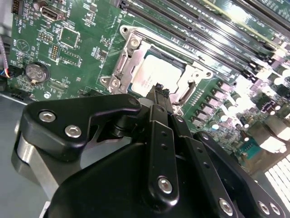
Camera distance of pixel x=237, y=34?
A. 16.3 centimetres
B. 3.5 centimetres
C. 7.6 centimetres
A. 16.3 centimetres
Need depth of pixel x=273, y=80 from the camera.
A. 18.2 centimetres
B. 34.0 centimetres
A. 18.2 centimetres
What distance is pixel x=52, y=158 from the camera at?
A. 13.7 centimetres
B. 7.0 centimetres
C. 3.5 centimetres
B. 7.0 centimetres
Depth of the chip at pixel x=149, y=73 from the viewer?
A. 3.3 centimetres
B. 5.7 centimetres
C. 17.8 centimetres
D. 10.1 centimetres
C. 17.8 centimetres
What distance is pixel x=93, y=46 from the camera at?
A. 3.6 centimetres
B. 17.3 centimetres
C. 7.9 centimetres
B. 17.3 centimetres
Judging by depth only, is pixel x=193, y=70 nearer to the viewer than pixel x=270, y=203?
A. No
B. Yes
A. No
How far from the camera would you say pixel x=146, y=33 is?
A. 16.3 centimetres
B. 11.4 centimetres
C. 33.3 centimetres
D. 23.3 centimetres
A. 16.3 centimetres
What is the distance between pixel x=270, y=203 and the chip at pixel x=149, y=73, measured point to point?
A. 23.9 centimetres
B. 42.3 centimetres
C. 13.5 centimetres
C. 13.5 centimetres
